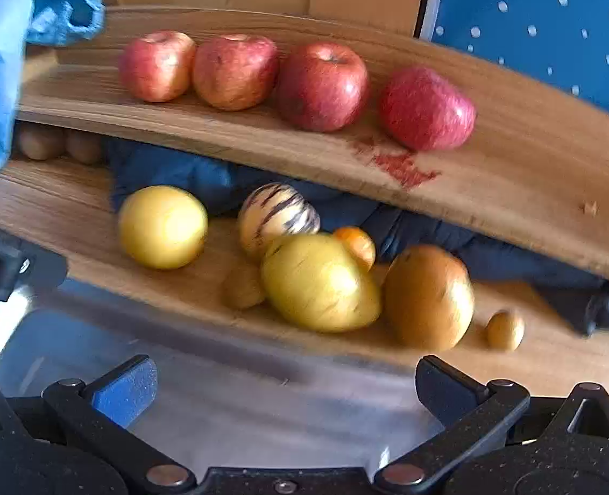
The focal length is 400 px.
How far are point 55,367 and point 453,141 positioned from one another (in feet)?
0.972

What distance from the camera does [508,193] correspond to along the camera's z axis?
26.1 centimetres

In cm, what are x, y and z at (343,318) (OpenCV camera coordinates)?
(2.2, 3.9, 22.2)

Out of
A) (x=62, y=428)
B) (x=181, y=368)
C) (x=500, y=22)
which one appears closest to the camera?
(x=62, y=428)

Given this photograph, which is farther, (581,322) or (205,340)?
(581,322)

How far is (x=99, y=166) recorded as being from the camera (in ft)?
1.126

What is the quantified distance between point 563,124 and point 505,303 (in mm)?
156

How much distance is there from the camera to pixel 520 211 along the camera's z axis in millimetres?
249

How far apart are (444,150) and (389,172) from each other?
65 millimetres

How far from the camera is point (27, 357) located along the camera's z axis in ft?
0.652

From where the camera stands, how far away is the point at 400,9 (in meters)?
0.271

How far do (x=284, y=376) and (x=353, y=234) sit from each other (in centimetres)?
10.5

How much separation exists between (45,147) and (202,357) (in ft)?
0.918

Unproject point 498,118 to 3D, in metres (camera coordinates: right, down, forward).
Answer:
(0.158, -0.105, 0.289)

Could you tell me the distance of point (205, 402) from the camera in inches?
7.89

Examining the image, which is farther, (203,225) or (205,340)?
(203,225)

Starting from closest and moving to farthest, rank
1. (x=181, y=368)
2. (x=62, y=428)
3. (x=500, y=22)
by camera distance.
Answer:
(x=62, y=428), (x=181, y=368), (x=500, y=22)

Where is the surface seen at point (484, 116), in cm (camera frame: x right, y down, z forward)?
(14.7, -10.7, 29.2)

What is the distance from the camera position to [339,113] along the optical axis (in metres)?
0.262

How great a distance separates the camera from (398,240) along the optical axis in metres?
0.281

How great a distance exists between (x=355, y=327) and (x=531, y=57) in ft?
0.816

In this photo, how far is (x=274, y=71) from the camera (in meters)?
0.278

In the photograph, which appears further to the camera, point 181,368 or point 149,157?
point 149,157
